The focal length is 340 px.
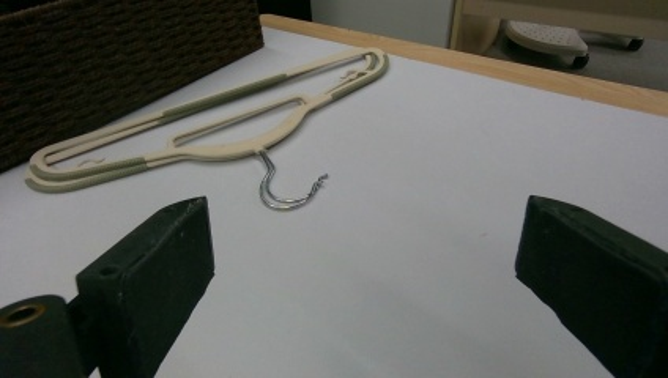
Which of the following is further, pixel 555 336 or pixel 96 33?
pixel 96 33

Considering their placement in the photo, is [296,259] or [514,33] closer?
[296,259]

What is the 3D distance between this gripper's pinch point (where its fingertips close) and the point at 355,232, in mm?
141

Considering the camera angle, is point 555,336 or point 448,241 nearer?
point 555,336

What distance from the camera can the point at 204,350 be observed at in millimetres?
198

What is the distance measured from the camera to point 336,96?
1.264 feet

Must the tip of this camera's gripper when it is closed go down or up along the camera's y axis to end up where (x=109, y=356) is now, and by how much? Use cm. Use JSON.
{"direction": "down", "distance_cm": 2.4}

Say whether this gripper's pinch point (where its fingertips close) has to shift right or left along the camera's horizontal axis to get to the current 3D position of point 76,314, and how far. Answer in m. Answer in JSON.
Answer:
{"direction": "left", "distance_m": 0.055}

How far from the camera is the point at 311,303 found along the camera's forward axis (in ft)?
0.703

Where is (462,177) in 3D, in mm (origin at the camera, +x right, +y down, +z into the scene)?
(106, -9, 282)

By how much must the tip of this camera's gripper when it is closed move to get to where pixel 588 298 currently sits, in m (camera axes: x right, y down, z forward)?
(0.046, 0.017, -0.039)

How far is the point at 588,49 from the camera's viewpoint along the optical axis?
168.1 centimetres

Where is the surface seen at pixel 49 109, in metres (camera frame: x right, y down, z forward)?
(-0.290, -0.081, 0.347)

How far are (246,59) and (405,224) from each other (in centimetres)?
37.0

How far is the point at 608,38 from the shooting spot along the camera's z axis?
166.1 centimetres

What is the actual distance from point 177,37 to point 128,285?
0.435 metres

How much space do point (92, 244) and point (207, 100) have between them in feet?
0.662

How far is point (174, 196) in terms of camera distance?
0.975ft

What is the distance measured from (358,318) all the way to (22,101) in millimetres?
378

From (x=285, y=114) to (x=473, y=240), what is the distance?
0.775 ft

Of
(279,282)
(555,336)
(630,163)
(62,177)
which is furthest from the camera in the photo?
(62,177)

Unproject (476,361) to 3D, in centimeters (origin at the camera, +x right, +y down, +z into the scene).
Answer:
(7.6, 9.2, 18.1)

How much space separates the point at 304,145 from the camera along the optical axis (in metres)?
0.332

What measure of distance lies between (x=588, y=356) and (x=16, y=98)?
0.493 meters

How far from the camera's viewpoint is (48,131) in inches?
13.90

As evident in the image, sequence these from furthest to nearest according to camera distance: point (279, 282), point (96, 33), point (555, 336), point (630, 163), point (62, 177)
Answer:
point (96, 33) → point (62, 177) → point (630, 163) → point (279, 282) → point (555, 336)

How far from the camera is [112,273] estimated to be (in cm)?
6.2
